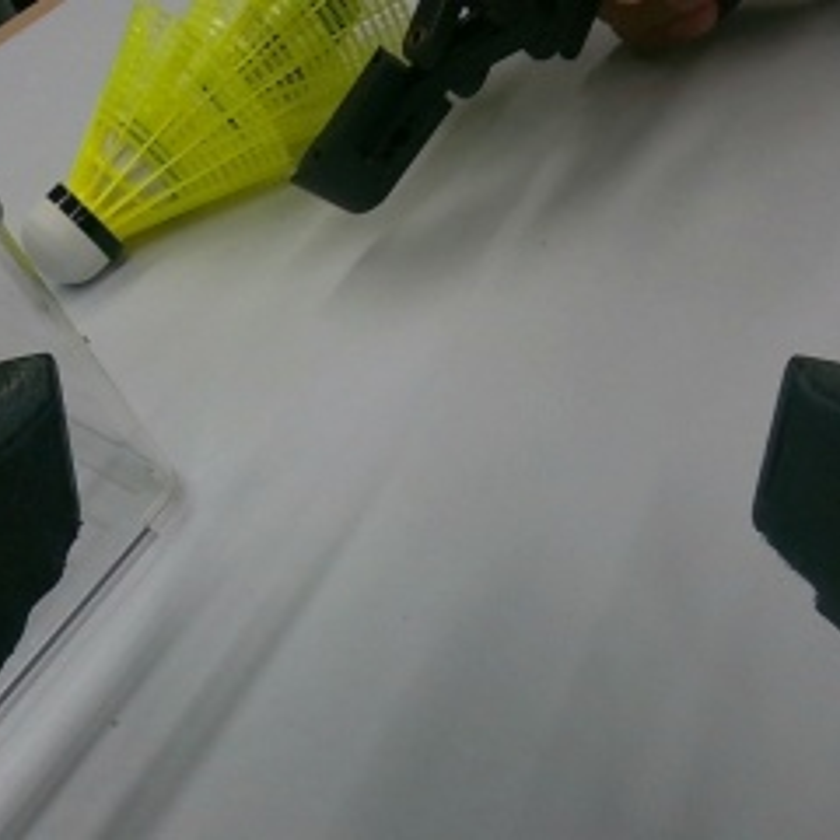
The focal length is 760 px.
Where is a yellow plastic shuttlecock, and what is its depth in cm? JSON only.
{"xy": [232, 78], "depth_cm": 23.4}
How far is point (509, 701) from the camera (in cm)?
12.9
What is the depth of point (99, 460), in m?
0.152
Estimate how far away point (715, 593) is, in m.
0.133
